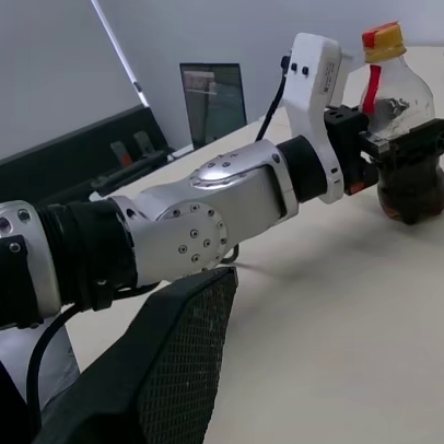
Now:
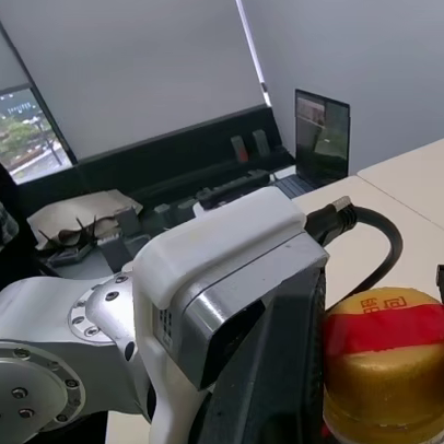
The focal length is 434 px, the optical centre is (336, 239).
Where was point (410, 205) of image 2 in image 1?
hidden
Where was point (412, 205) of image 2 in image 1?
hidden
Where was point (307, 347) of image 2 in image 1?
on the gripper
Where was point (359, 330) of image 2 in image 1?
on the gripper
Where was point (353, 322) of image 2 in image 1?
on the gripper
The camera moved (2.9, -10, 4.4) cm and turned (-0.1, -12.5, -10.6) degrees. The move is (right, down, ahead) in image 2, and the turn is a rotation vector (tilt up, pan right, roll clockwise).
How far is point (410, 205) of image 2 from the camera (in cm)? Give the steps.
In image 1: hidden, so can't triangulate
Estimated depth ≈ 58.2 cm
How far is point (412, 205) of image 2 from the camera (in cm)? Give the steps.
In image 1: hidden, so can't triangulate
Estimated depth ≈ 58.0 cm
